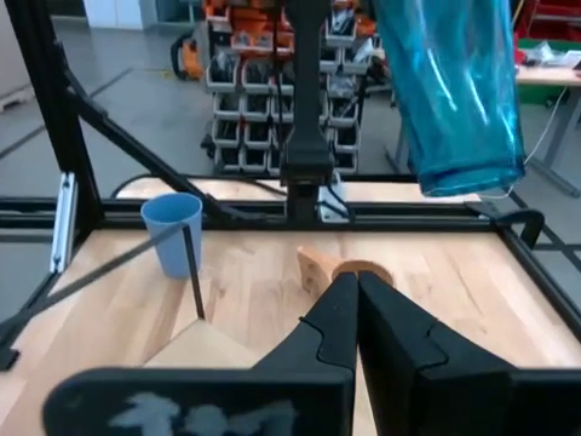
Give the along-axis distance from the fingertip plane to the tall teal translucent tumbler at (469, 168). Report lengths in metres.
0.14 metres along the approach axis.

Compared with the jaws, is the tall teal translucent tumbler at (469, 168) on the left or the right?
For the tall teal translucent tumbler at (469, 168), it's right.

